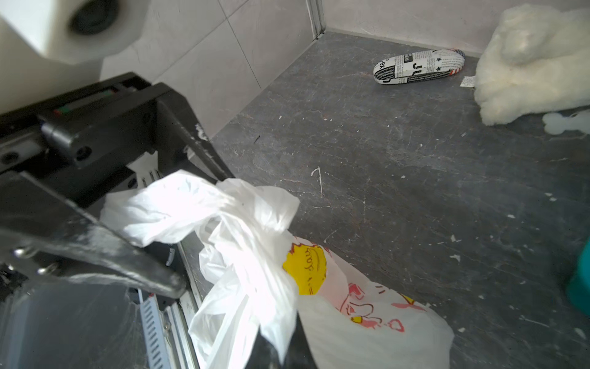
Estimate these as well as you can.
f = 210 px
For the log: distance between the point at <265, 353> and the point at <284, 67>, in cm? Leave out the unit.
79.6
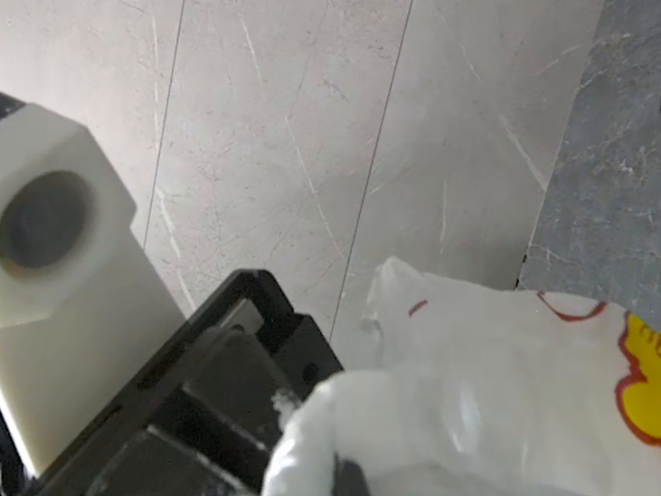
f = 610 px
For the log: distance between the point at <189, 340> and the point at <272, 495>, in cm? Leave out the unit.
9.3
